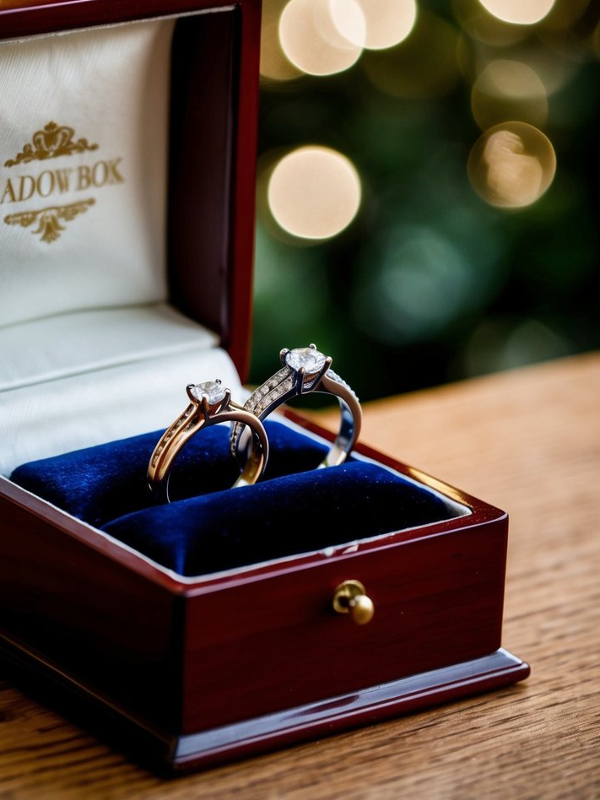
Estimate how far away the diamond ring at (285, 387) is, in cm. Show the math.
Edges: (231, 428), (361, 428)
Physical size ≈ 2.0 cm
Size in pixels = 361 - 231 = 130 px
Focal length ≈ 3030 px
Depth = focal length × physical size / size in pixels = 3030 × 2.0 / 130 = 46.6 cm
